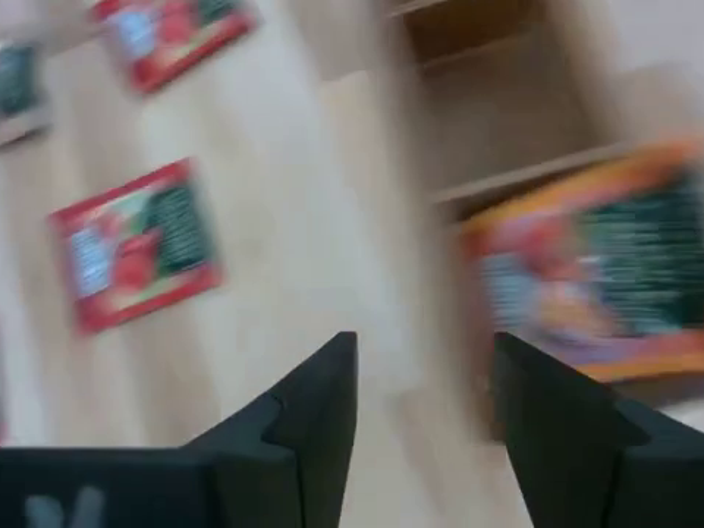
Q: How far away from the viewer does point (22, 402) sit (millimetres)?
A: 233 mm.
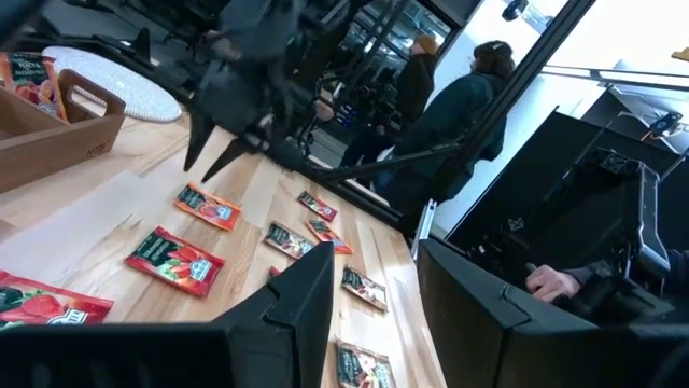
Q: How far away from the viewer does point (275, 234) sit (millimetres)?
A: 476 mm.
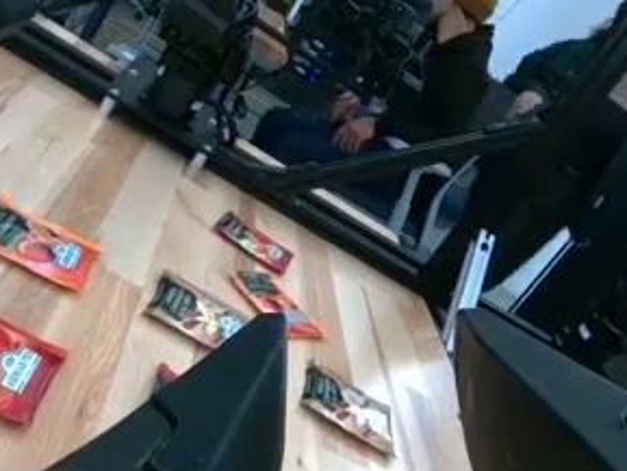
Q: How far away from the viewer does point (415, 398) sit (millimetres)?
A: 590 mm.
